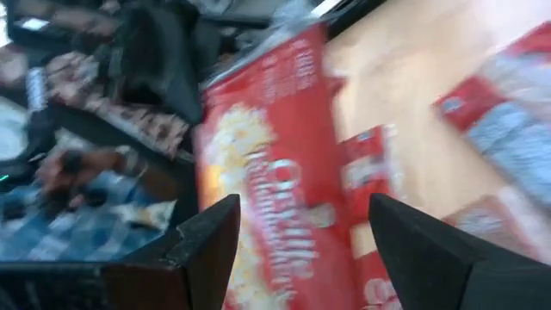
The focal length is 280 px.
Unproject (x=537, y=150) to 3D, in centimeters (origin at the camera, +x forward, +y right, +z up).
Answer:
(17.7, 16.7, 0.4)

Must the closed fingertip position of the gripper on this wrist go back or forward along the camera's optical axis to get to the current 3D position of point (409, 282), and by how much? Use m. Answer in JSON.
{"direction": "back", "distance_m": 0.030}

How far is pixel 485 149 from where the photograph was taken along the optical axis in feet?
0.684

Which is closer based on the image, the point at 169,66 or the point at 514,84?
the point at 169,66

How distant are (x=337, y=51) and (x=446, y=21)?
0.619 ft

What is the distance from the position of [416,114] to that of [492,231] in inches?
5.60

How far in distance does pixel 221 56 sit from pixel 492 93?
0.213 metres

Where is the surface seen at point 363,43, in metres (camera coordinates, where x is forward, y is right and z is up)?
(0.430, 0.135, 0.176)

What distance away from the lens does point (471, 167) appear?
214mm

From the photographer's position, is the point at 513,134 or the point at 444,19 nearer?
the point at 513,134

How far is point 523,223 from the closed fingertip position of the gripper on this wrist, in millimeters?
150

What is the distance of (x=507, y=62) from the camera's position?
0.227m

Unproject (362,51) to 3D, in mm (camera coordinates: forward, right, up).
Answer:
(420, 130, 160)

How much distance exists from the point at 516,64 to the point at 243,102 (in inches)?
8.79

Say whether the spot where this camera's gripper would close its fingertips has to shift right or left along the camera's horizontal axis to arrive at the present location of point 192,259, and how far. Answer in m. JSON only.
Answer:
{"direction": "left", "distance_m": 0.029}

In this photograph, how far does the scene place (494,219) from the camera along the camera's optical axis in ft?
0.576

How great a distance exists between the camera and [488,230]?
17.5cm

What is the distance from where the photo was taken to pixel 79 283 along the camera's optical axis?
0.035m

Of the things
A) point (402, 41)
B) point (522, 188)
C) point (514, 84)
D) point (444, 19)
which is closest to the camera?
point (522, 188)

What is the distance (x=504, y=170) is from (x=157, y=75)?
0.250 metres

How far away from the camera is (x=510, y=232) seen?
0.547ft

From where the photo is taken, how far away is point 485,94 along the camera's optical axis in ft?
0.742

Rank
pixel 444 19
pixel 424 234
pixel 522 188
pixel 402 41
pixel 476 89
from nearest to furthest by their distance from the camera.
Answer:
pixel 424 234
pixel 522 188
pixel 476 89
pixel 444 19
pixel 402 41

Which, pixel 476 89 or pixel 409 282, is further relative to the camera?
pixel 476 89

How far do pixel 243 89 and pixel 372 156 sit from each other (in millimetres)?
183

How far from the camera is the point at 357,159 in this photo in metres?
0.300

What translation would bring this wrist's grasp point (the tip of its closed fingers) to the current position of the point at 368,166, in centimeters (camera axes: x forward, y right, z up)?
(17.3, 8.2, 0.9)
